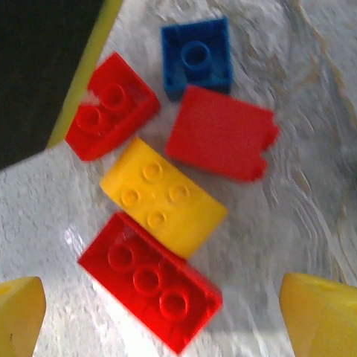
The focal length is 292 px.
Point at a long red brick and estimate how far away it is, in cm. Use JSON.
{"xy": [152, 279], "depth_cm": 13.7}
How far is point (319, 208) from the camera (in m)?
0.14
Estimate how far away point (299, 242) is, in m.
0.14
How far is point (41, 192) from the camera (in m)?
0.17
